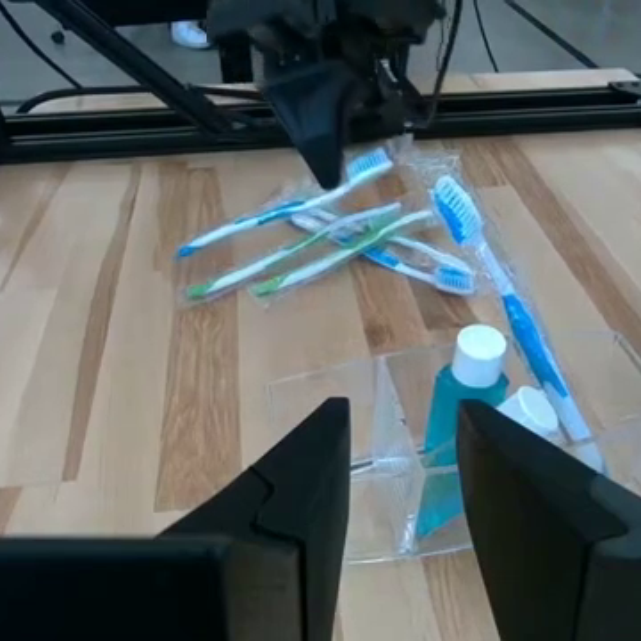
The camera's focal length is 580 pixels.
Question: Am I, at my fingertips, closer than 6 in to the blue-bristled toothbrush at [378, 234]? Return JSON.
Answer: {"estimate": false}

